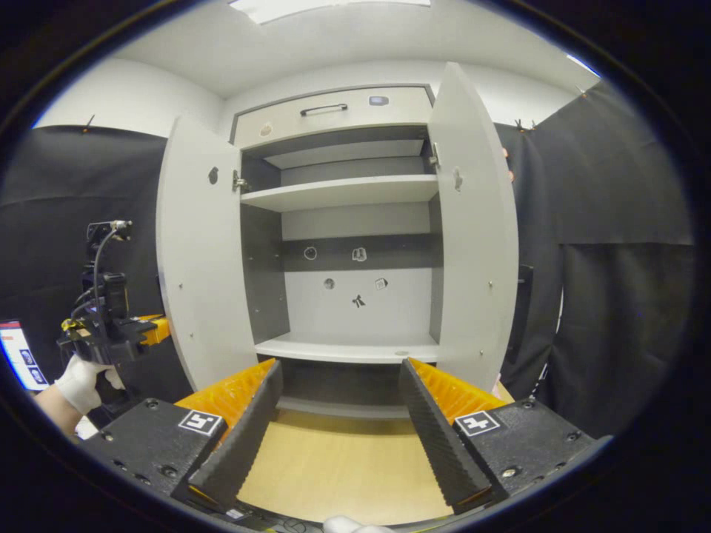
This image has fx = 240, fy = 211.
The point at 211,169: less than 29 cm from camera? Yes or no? No
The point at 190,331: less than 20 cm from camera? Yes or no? No
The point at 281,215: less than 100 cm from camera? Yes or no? Yes
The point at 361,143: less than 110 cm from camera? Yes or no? Yes
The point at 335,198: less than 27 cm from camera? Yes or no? No
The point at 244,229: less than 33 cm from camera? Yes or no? No
